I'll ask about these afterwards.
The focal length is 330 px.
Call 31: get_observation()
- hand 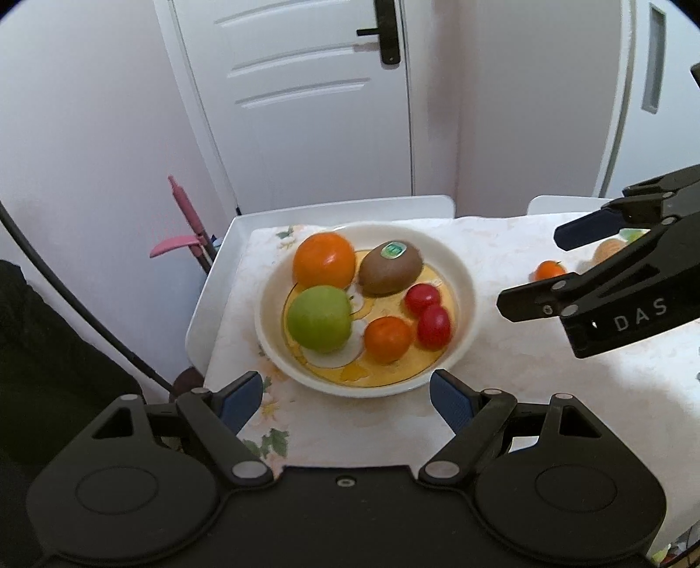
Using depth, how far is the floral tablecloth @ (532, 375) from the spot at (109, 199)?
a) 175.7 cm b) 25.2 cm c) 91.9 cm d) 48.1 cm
c) 91.9 cm
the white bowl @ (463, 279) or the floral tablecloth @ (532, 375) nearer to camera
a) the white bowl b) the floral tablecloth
b) the floral tablecloth
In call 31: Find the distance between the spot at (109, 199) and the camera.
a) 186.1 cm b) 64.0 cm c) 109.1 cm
b) 64.0 cm
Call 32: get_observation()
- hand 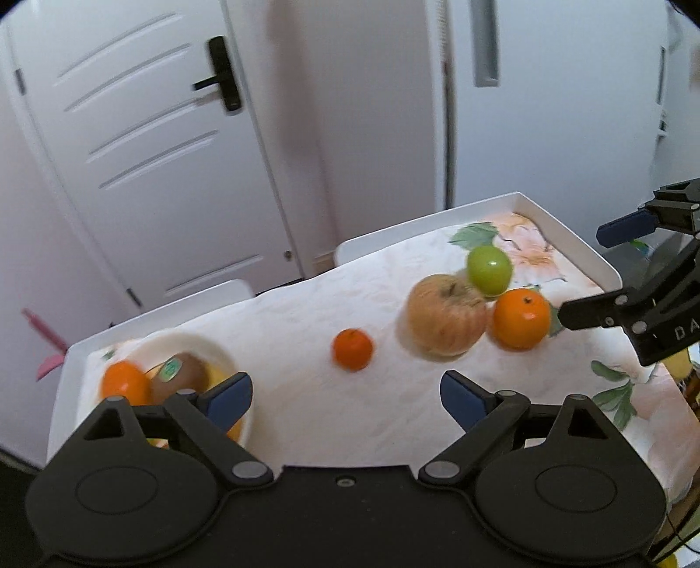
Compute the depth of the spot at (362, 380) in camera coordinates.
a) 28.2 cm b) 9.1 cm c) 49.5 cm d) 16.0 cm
a) 28.2 cm
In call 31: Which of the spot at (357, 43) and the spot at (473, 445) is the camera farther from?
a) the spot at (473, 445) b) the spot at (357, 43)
b) the spot at (357, 43)
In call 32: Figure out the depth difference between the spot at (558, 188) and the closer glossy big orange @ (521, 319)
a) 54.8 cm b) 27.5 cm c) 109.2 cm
b) 27.5 cm
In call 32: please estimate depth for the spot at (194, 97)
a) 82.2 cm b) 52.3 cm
a) 82.2 cm
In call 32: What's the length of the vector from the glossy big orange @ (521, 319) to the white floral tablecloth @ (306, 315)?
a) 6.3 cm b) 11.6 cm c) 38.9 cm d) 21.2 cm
d) 21.2 cm
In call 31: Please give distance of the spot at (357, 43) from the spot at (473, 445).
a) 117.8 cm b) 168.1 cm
a) 117.8 cm
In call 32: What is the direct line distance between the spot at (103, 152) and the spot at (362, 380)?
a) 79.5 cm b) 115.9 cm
b) 115.9 cm
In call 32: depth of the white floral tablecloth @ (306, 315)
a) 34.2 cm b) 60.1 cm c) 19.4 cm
a) 34.2 cm
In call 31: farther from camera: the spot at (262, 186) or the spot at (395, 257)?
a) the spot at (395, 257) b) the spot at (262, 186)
b) the spot at (262, 186)
